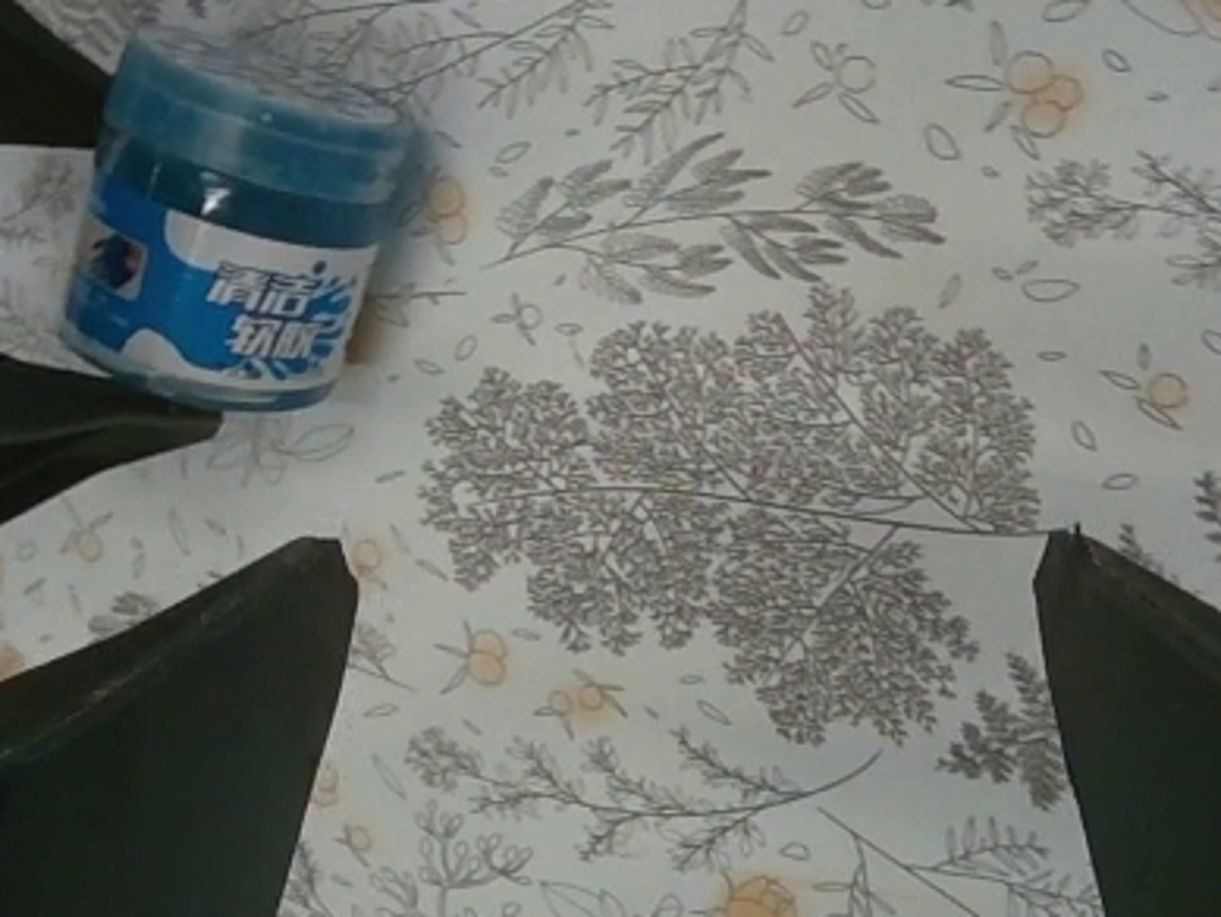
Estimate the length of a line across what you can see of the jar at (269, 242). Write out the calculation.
True size ≈ 6.0 cm
Edge pixels: (93, 184), (367, 275)
Size in the image = sqrt((367 - 93)^2 + (275 - 184)^2) = 289 px
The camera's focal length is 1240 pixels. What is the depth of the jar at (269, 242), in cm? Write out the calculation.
Distance from the camera = focal length * true size / size in the image = 1240 * 6.0 / 289 = 25.7 cm
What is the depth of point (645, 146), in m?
0.287
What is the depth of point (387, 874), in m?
0.344
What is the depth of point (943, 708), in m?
0.283
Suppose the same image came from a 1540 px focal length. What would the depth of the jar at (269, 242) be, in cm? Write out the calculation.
Distance from the camera = focal length * true size / size in the image = 1540 * 6.0 / 289 = 32.0 cm
